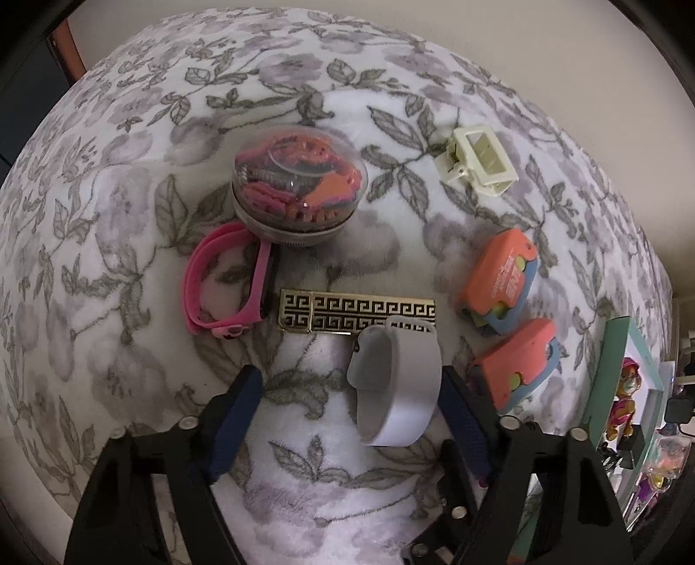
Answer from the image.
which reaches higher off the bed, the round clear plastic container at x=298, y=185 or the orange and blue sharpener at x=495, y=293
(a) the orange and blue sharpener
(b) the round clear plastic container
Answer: (b) the round clear plastic container
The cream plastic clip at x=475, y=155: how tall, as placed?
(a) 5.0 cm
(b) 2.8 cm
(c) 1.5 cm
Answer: (b) 2.8 cm
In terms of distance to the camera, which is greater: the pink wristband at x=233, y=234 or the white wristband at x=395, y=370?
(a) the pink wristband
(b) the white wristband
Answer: (a) the pink wristband
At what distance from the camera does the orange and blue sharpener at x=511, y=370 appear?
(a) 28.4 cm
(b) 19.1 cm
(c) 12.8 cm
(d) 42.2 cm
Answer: (c) 12.8 cm
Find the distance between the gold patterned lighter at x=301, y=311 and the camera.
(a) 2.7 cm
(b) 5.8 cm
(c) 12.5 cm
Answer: (c) 12.5 cm
